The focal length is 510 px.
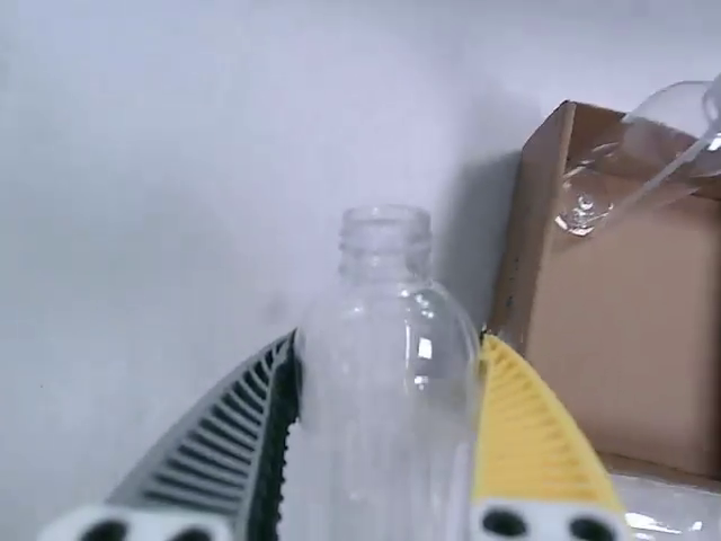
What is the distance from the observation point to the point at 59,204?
0.834ft

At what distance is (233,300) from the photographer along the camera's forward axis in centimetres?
25.0

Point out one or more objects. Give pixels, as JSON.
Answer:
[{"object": "open bottle", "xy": [386, 271]}]

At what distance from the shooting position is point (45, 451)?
231 millimetres

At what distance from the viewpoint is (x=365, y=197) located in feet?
0.87

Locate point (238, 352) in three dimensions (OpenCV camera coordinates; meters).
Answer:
(-0.059, 0.038, 0.246)

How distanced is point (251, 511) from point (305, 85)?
0.789ft

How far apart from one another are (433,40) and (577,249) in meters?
0.14

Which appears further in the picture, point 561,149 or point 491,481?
point 561,149

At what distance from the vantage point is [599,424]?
25.0 centimetres

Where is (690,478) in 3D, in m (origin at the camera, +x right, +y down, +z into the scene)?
(0.157, 0.097, 0.242)

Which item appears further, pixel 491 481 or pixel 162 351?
pixel 162 351

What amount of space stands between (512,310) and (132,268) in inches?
7.24

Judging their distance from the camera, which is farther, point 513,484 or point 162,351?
point 162,351

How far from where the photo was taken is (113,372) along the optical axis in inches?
9.44

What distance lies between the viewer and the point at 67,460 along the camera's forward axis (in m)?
0.23

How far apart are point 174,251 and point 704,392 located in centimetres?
27.6

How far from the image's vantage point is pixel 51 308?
0.24 meters
